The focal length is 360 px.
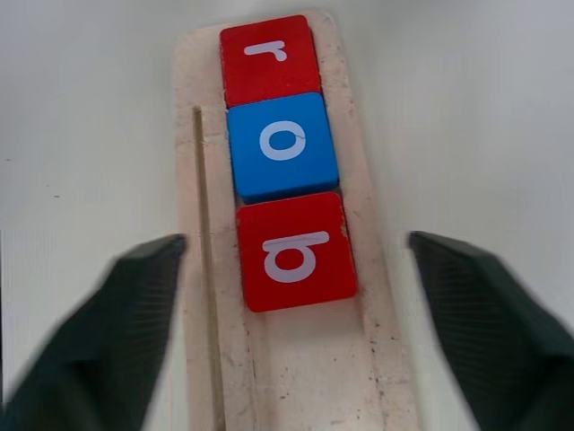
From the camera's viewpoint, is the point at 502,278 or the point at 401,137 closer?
the point at 502,278

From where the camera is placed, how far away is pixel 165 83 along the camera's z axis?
13.9 cm

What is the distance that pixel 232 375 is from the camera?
9.6 cm

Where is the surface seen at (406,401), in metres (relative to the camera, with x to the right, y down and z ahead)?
(0.033, 0.049, 0.093)

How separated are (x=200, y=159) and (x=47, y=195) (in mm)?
65

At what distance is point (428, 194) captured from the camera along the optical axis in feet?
0.381

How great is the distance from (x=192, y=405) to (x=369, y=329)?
5.3cm

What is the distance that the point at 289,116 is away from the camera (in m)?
0.110

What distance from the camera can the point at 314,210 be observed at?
0.326 ft

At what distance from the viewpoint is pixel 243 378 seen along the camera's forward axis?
0.096m

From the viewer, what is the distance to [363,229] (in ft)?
0.343

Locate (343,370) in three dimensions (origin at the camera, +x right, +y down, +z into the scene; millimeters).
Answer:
(17, 43, 98)

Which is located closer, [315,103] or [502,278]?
[502,278]

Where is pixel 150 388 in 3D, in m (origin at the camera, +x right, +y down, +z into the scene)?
(-0.028, 0.037, 0.076)

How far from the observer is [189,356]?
0.100m

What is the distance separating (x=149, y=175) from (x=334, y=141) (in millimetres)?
70

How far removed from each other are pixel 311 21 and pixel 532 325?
0.113 m

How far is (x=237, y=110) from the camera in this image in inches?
4.44

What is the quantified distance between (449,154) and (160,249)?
0.317 ft

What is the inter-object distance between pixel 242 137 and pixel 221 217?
0.026 m
